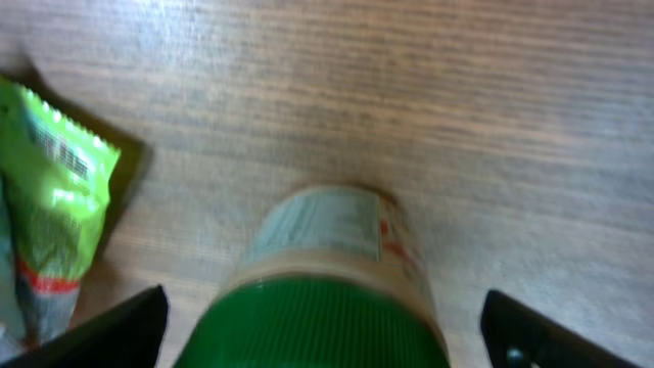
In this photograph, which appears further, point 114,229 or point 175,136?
point 114,229

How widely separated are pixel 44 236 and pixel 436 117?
0.17 metres

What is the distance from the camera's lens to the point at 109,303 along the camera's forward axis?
173 mm

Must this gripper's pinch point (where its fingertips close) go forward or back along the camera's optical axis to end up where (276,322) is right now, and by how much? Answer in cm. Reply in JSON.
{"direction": "back", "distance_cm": 3.2}

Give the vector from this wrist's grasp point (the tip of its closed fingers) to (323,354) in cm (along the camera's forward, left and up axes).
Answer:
(-3.8, 0.0, 0.5)

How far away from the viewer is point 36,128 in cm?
13.0

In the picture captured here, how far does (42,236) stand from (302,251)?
0.447 feet

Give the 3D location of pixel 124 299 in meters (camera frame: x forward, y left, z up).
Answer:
(0.170, 0.103, -0.060)

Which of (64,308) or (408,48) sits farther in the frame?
(64,308)

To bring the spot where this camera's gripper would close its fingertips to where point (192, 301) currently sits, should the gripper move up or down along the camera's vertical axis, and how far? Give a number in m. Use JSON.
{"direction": "down", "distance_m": 0.024}

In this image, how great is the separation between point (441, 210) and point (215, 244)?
9.9 cm

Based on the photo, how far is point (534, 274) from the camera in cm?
13.3

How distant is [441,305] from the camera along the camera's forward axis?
0.473 ft

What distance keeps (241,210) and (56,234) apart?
86 millimetres

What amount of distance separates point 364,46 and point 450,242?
82mm

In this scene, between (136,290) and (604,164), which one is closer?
(604,164)

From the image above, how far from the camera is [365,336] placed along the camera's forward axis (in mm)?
61

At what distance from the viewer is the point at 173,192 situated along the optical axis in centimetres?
14.2

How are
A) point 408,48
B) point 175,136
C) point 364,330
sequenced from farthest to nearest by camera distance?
point 175,136
point 408,48
point 364,330

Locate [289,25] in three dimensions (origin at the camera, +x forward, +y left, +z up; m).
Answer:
(0.112, 0.012, 0.054)

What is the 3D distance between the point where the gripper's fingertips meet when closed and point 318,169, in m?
0.05

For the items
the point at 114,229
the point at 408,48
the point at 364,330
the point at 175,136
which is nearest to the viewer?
the point at 364,330

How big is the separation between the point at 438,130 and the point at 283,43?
0.205 ft

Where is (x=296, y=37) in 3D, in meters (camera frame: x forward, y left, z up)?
(0.113, 0.009, 0.050)

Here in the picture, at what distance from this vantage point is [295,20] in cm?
11.1

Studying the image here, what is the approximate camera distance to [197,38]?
118 mm

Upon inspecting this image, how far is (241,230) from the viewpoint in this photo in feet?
0.47
